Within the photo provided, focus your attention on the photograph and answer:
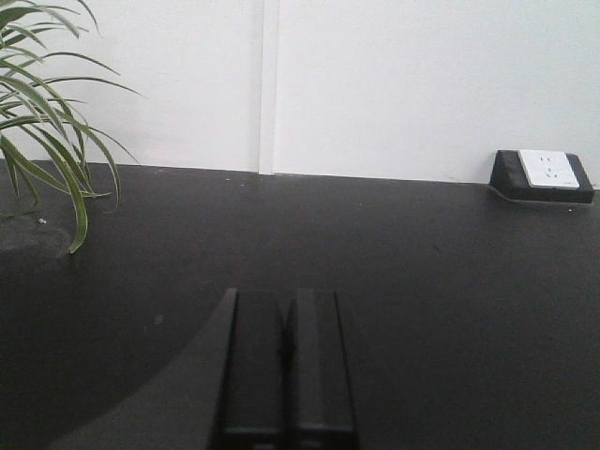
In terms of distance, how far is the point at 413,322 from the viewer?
44.1 cm

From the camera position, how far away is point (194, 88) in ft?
2.67

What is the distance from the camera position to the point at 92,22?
0.77 meters

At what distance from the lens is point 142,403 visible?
2.87 inches

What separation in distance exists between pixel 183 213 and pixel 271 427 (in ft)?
2.00

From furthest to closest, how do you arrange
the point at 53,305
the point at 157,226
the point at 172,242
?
the point at 157,226, the point at 172,242, the point at 53,305

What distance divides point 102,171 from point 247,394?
806 mm

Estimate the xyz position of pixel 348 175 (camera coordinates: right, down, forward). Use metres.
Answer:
(0.110, -0.054, 0.883)

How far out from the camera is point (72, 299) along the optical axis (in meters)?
0.45

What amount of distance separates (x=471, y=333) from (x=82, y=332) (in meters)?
0.35

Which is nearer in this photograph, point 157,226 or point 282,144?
point 157,226

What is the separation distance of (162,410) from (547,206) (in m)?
0.82

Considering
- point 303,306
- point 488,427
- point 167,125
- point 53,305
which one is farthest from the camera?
point 167,125

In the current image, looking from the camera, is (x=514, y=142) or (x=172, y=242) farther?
(x=514, y=142)

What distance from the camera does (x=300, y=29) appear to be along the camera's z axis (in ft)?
2.58

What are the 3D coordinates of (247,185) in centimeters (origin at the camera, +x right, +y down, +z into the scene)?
(-7.5, -3.2, 80.4)

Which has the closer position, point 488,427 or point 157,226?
point 488,427

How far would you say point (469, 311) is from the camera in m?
0.46

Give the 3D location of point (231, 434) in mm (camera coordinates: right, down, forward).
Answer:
(-10, 38, 76)

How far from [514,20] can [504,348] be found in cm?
61.2

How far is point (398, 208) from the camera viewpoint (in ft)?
2.38

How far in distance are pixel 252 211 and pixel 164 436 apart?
62.5cm

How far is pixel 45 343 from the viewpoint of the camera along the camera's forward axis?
15.11 inches
